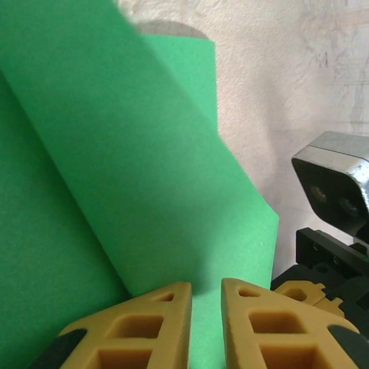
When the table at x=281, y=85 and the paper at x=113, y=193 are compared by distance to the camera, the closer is the paper.
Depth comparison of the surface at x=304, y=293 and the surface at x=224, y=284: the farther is the surface at x=304, y=293.
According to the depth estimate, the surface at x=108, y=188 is 71 millimetres from the camera.
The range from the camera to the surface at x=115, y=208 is 73 millimetres.
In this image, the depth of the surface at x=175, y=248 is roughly 87 millimetres.
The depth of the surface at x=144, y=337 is 75 millimetres.
